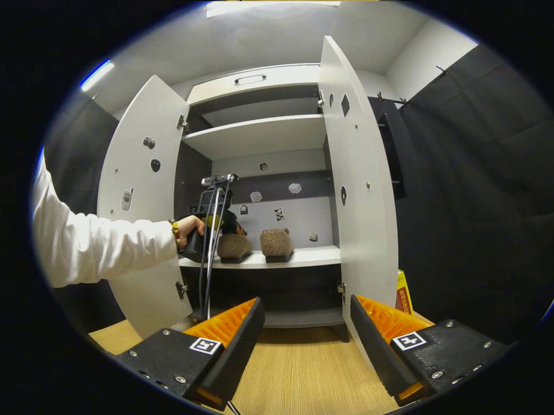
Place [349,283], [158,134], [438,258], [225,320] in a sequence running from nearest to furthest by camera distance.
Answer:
1. [225,320]
2. [349,283]
3. [158,134]
4. [438,258]

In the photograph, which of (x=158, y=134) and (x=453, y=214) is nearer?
(x=158, y=134)

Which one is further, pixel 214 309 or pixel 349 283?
pixel 214 309

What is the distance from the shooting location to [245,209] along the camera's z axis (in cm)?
75.3

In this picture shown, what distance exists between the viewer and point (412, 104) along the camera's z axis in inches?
28.70

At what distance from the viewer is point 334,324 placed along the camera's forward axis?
37.6 cm

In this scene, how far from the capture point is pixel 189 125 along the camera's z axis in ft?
1.784

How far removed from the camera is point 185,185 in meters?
0.566

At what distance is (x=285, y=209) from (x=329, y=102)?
1.594 ft

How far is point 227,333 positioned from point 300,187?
2.242 feet

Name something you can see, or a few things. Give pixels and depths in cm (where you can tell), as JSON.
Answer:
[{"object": "wooden floor", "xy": [302, 369]}, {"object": "white sleeve", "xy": [94, 245]}, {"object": "shelf", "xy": [307, 257], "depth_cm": 45.9}]

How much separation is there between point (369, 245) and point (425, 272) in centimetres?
84.0

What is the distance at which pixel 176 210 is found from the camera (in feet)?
1.672

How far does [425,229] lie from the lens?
692mm

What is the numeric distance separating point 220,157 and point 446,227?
1.116 meters

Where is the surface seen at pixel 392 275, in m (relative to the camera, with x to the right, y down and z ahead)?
(0.120, 0.083, 0.154)

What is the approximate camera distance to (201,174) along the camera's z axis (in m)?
0.683

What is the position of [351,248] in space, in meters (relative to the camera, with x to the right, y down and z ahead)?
(0.132, 0.083, 0.301)
